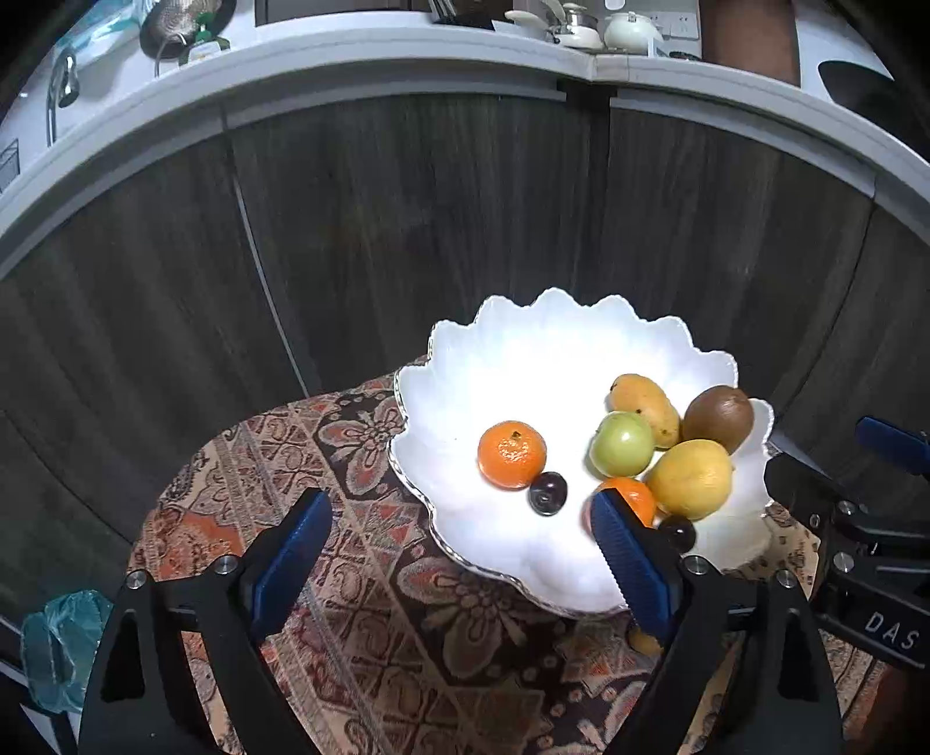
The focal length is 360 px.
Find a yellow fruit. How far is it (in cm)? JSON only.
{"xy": [689, 483], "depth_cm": 18.5}
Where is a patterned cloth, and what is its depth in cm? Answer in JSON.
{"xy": [399, 651], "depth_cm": 17.0}
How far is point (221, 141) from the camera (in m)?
0.196
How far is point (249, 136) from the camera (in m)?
0.208
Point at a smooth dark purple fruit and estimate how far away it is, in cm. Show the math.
Location: (550, 488)
Opposite edges: (528, 493), (567, 493)
Apparent size = 567 - 528 = 39 px
Real size ≈ 2.5 cm
Depth = focal length * real size / apparent size = 360 * 2.5 / 39 = 23.1 cm
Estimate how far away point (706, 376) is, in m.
0.260
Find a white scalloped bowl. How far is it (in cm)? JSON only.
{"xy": [544, 363], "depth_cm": 31.2}
